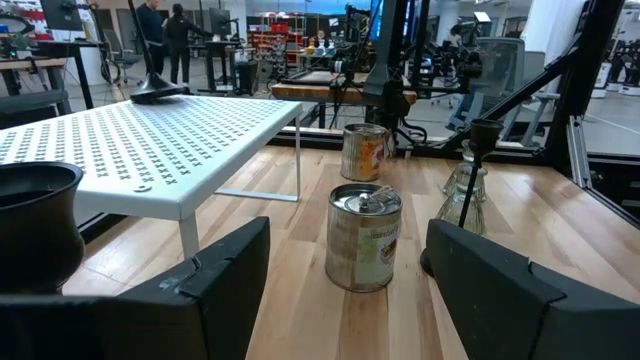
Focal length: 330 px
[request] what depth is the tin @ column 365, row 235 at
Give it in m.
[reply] 0.305 m
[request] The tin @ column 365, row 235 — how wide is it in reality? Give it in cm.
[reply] 7.0 cm
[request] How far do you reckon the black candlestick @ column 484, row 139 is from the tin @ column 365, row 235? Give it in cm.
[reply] 14.7 cm
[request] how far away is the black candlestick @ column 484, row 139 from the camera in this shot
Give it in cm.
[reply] 31.0 cm
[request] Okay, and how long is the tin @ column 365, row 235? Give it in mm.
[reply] 112 mm
